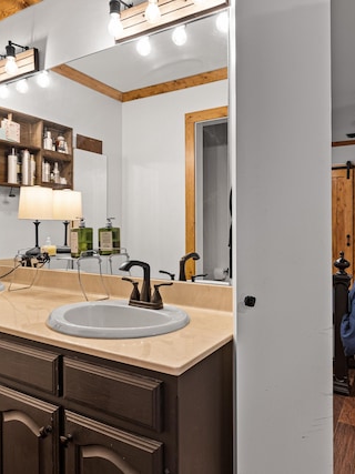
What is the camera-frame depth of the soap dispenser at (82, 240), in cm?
193.8
